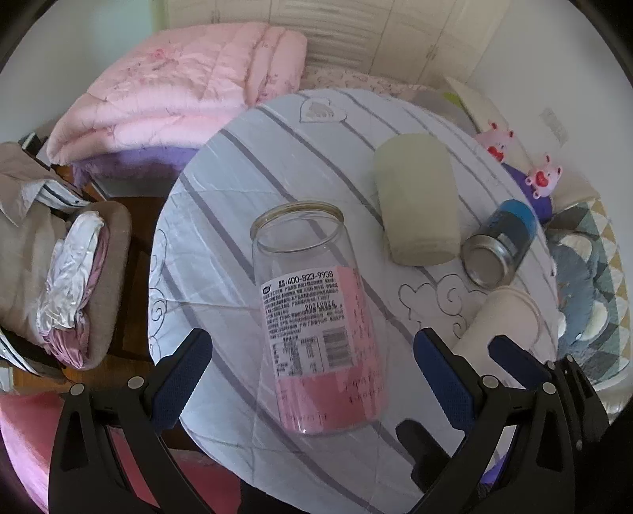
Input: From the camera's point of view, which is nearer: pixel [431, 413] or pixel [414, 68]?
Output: Pixel [431, 413]
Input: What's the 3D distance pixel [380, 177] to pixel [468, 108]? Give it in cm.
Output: 126.5 centimeters
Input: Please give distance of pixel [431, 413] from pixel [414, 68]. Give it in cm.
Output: 206.8 centimeters
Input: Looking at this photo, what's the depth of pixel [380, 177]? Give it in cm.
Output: 20.1 centimeters
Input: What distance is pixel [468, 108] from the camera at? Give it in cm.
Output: 89.8 centimeters
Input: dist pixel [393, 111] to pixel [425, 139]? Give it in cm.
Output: 17.3 centimeters
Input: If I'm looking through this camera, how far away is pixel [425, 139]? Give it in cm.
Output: 17.7 centimeters
